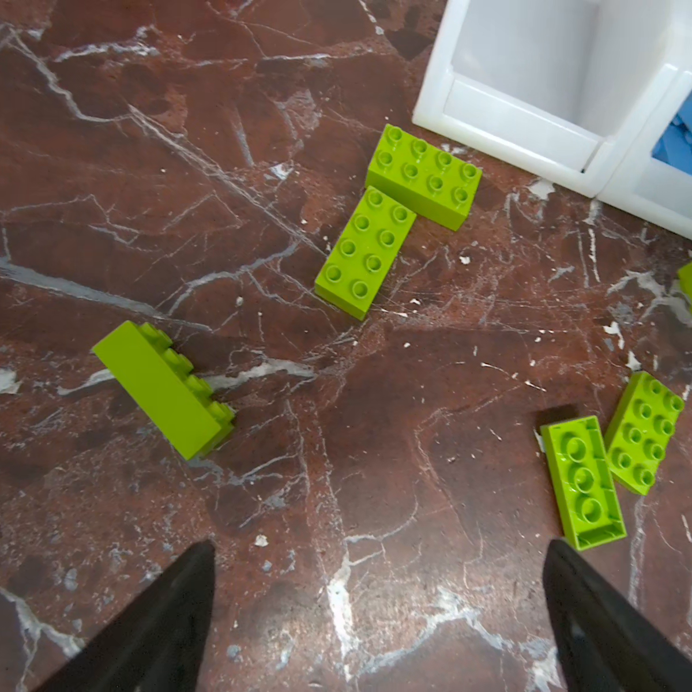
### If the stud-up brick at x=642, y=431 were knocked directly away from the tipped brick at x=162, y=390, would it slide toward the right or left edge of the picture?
right

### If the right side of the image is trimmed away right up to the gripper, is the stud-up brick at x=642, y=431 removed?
yes

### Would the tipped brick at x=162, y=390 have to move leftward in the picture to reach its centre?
no

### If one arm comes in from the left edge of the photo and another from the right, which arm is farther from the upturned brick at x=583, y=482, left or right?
left

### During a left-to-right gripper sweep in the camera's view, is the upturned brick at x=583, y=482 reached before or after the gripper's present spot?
after

